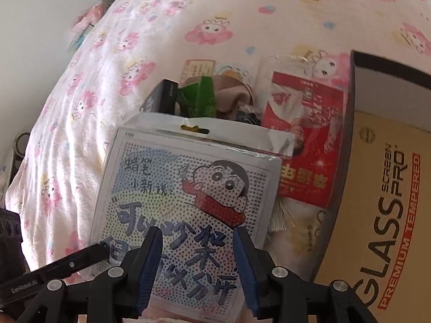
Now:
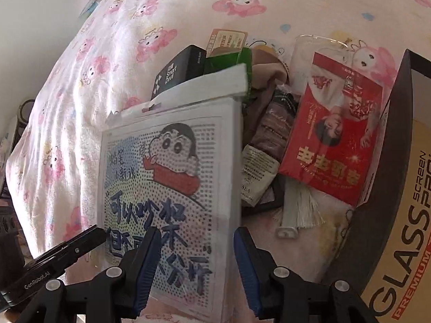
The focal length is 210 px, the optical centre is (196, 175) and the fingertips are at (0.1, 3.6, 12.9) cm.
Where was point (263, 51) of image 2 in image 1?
[229, 76]
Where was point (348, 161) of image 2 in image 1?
[313, 167]
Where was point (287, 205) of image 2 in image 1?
[259, 213]
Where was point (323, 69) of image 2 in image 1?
[282, 85]
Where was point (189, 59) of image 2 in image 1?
[162, 93]
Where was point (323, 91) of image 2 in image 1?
[283, 106]
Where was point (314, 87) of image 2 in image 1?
[274, 104]
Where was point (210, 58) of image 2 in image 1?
[182, 89]
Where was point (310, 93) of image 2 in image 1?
[270, 110]
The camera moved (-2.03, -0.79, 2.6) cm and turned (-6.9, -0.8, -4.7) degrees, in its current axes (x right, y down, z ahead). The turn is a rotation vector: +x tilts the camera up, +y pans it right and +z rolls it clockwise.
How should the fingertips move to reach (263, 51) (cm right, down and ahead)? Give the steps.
Match in image 1: (229, 76)
Lens distortion: too large to triangulate
Depth by eye ≈ 19.9 cm
Right of the camera ≈ 7.6 cm
Down from the camera ≈ -14.0 cm
Offset = (right, down, depth) − fingertips = (7.6, -14.0, 19.9) − (0.1, 3.6, 12.9) = (7.5, -17.6, 7.0) cm
Would closing now pinch that exact spot? no
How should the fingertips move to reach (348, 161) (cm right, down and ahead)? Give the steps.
Match in image 1: (313, 167)
Lens distortion: too large to triangulate
Depth by eye ≈ 15.3 cm
Right of the camera ≈ 13.6 cm
Down from the camera ≈ -1.2 cm
Offset = (right, down, depth) − fingertips = (13.6, -1.2, 15.3) − (0.1, 3.6, 12.9) = (13.5, -4.8, 2.4) cm
Would closing now pinch that exact spot? no
